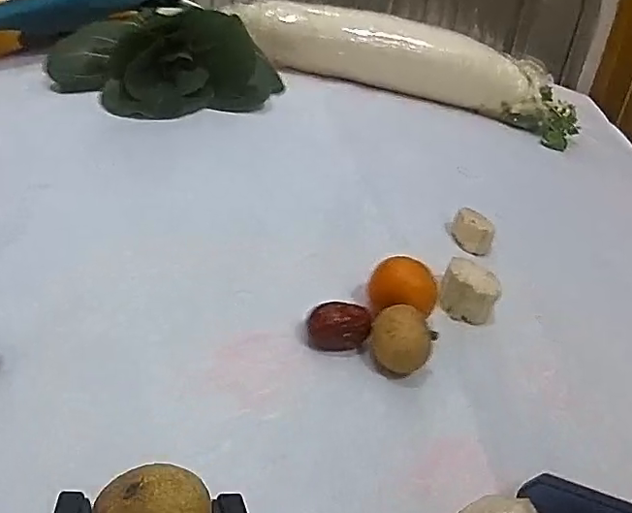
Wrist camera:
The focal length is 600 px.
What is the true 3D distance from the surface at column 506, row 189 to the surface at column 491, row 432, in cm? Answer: ~24.2 cm
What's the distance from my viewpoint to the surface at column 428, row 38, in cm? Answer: 51.5 cm.
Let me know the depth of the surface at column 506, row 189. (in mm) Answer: The camera is 435 mm from the surface at column 506, row 189.
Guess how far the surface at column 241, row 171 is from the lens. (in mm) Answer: Estimated at 356 mm.
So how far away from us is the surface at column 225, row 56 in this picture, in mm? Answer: It's roughly 421 mm from the lens.
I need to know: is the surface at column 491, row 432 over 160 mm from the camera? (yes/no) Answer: Yes.
